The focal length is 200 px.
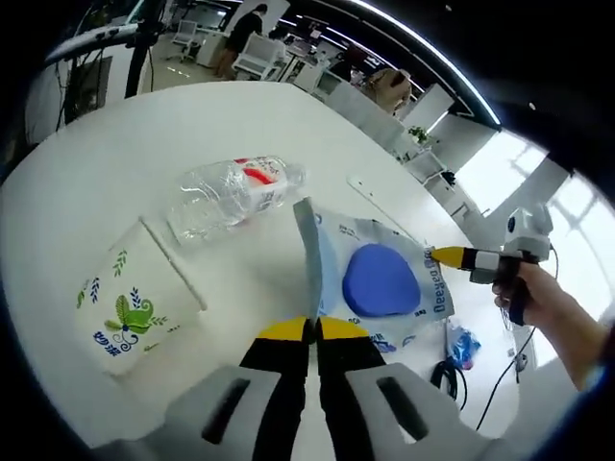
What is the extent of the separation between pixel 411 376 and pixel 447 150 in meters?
5.84

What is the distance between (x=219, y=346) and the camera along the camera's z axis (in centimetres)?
12.2

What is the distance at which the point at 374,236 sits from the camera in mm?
195

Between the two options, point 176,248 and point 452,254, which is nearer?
point 176,248

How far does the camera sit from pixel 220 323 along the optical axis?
0.439 ft

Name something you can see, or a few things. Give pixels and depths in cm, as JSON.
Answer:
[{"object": "pouch", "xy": [379, 279], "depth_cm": 16.7}]

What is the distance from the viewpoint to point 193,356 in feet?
0.34

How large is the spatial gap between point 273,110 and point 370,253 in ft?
1.46

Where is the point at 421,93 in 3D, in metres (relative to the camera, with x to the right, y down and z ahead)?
(3.089, -3.866, 4.230)

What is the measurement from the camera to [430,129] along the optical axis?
15.928 ft

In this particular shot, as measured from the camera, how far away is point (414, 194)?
686 mm

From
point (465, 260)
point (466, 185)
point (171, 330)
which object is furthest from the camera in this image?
point (466, 185)

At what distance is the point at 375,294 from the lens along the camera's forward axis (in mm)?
155

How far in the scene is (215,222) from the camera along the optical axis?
16.5 centimetres

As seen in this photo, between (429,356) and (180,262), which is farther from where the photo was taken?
(429,356)

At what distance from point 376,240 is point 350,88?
3.363 feet

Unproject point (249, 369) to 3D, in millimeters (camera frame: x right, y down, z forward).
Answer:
(-25, 54, 61)

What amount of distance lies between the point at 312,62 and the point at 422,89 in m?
3.15
